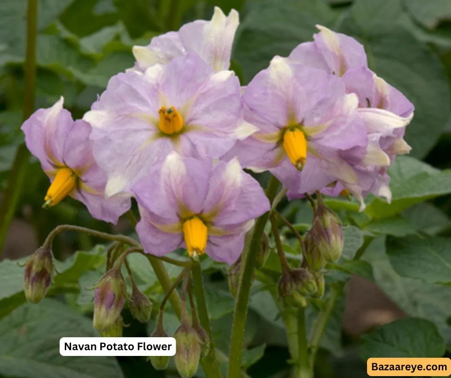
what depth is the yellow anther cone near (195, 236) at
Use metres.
0.252 meters

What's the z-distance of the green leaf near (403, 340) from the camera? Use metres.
0.339 meters

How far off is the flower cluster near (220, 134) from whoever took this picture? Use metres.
0.256 meters

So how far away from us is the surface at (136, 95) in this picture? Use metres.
0.260 meters

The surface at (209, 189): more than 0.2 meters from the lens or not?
yes

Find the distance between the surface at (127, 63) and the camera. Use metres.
0.454 meters

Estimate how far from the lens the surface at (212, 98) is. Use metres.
0.258 meters

